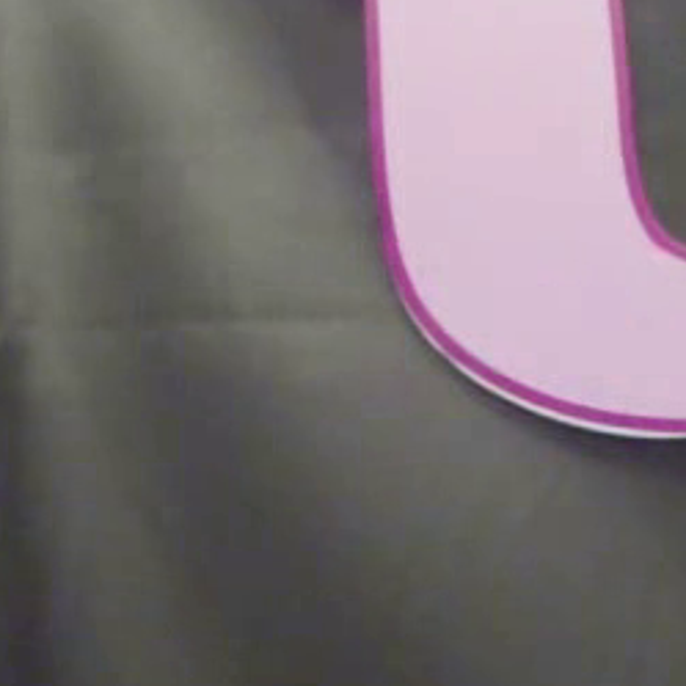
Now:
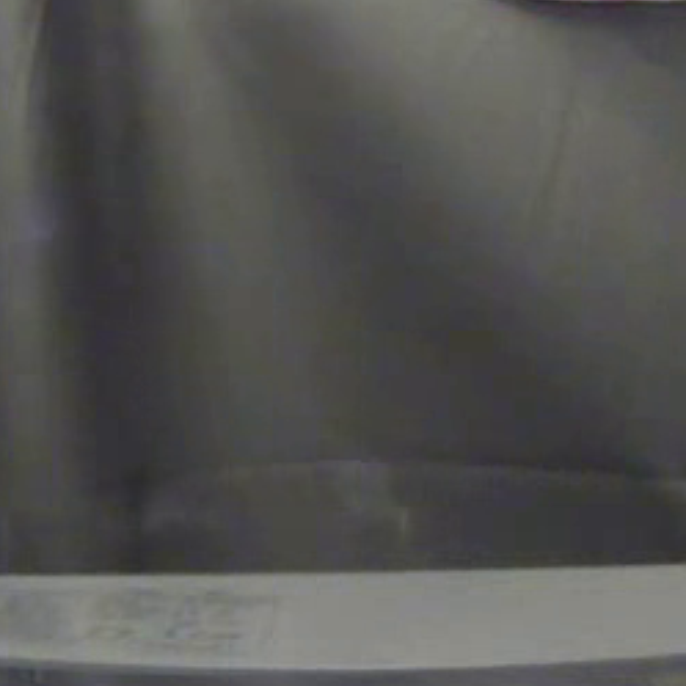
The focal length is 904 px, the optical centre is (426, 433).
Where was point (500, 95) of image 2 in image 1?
[556, 584]
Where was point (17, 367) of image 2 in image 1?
out of view
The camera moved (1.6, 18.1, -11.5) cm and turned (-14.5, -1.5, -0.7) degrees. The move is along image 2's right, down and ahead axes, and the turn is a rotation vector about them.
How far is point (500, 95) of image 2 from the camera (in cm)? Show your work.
In image 1: (556, 584)
Lens distortion: too large to triangulate
Depth by eye ≈ 43.4 cm
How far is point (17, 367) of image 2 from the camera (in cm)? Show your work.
In image 1: out of view, so can't triangulate
Depth by eye ≈ 41.8 cm
